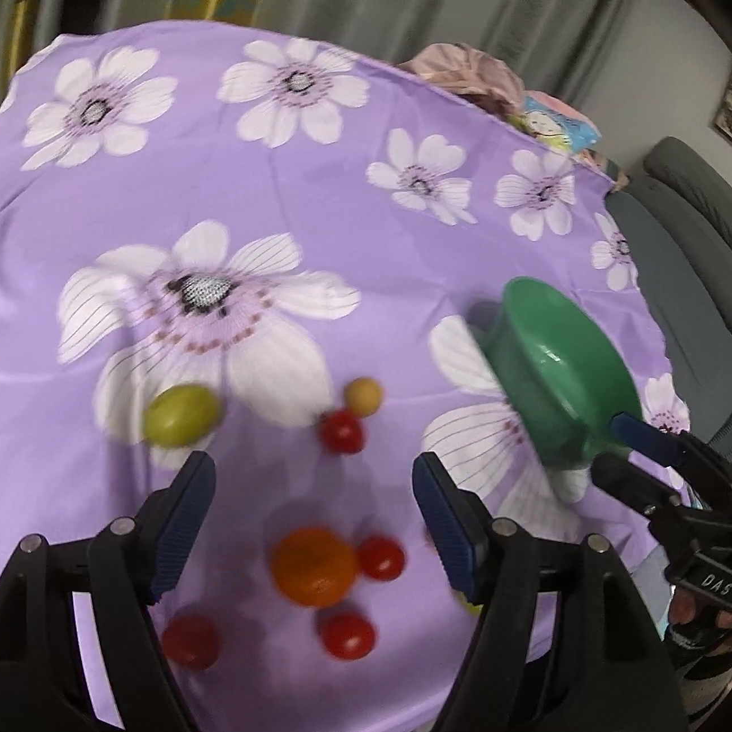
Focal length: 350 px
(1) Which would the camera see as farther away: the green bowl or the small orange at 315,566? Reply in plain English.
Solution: Looks like the green bowl.
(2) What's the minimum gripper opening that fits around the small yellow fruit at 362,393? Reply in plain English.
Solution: Looks like 1.1 in.
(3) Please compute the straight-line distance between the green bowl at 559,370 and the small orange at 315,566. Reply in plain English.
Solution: Close to 14.6 in.
